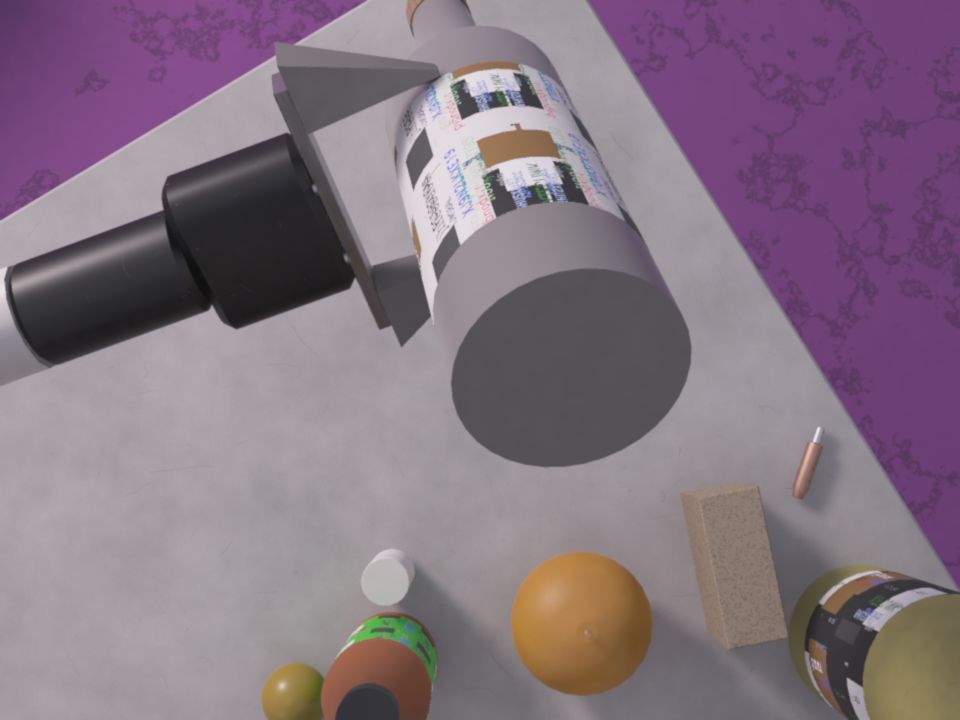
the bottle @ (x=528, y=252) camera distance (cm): 40.1
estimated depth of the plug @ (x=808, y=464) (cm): 79.9
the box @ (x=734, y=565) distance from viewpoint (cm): 73.8
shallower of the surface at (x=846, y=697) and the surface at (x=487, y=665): surface at (x=846, y=697)
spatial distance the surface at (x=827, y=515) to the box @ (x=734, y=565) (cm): 10.0
